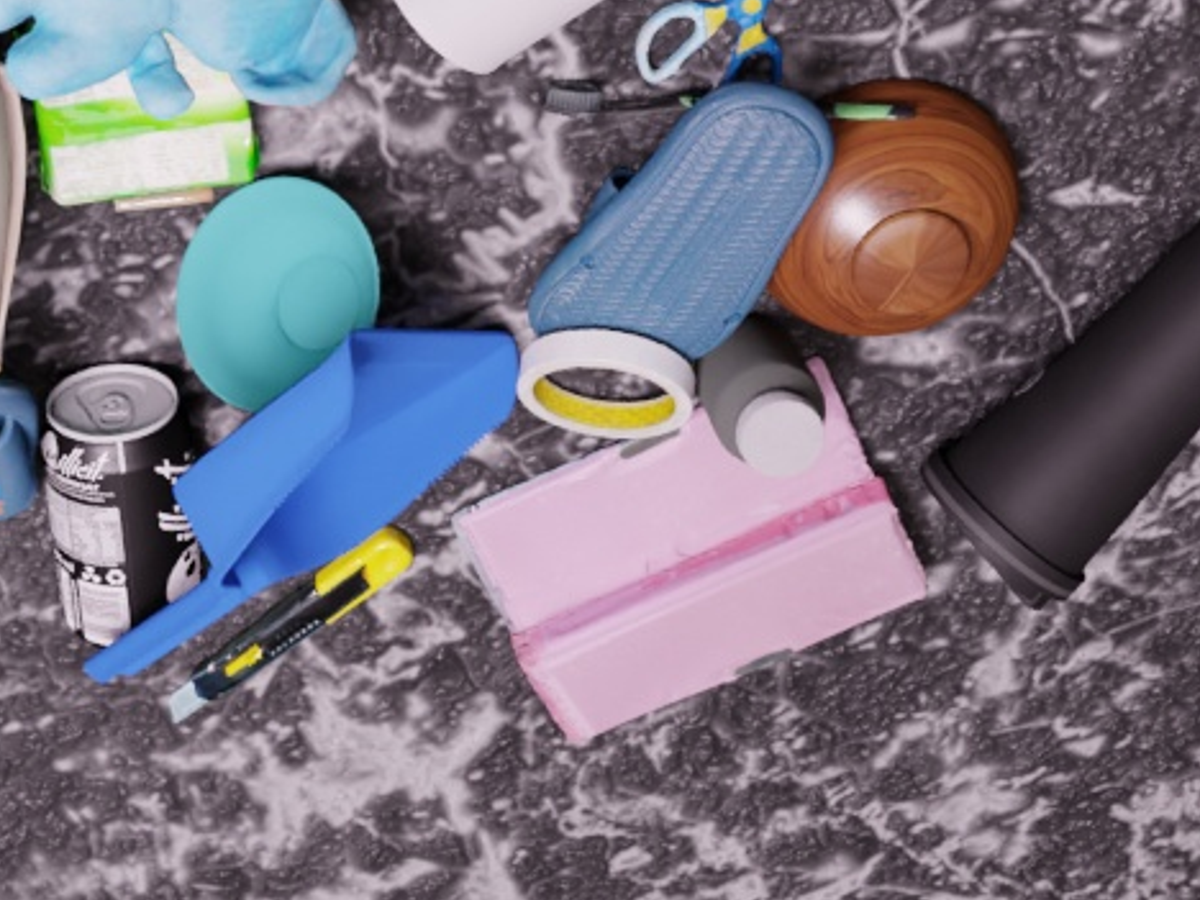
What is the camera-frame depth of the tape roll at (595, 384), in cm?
126.1
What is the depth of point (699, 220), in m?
1.185
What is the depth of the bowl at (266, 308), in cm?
121.9
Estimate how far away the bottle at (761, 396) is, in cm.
124.2
